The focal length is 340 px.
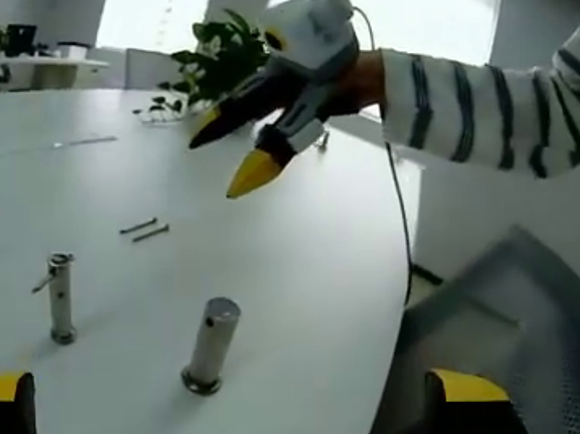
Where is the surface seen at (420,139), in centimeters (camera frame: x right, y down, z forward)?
(13.9, -8.0, 33.4)

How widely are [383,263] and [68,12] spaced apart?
5322mm

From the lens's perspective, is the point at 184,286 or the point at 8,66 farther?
the point at 8,66

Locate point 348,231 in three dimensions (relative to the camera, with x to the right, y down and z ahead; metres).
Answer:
(0.090, 0.022, 0.522)

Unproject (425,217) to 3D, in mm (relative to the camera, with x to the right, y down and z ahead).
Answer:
(997, -6, 2367)

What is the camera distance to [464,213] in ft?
7.360

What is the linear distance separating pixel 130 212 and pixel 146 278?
12.3cm

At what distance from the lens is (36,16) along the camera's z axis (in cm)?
350.4

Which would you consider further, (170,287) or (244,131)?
(244,131)

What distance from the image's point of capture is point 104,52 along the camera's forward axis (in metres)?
3.319

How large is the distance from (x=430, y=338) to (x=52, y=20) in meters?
5.837

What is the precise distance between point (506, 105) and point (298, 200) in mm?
368

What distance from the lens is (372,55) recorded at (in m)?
0.307

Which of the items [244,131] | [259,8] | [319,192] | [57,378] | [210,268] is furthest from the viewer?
[259,8]

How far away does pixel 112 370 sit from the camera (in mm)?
175

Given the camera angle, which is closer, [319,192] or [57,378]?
[57,378]

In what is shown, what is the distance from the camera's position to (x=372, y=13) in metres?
2.220

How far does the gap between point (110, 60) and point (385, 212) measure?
12.835ft

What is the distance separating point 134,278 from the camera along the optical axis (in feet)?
0.858

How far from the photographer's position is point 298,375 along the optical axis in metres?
0.231

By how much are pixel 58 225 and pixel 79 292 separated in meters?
0.107

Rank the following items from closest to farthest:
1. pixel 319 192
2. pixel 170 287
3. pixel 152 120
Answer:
pixel 170 287 → pixel 319 192 → pixel 152 120

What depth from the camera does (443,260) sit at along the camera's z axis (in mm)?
2368
